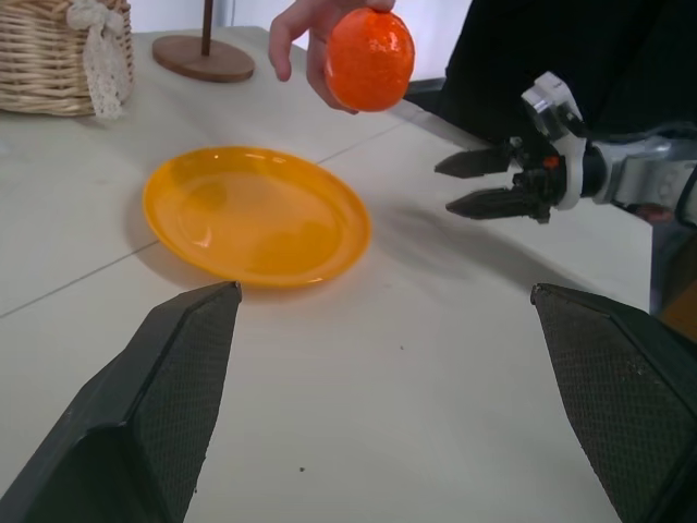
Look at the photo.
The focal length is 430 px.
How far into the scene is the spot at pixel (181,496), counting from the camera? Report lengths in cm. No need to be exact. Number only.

7

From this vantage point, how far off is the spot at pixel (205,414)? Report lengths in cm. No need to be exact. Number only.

8

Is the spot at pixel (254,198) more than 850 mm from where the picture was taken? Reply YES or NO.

NO.

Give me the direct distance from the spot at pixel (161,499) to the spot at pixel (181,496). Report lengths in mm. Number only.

7

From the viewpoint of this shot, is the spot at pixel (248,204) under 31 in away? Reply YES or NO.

YES.

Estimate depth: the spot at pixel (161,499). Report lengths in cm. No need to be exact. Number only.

6

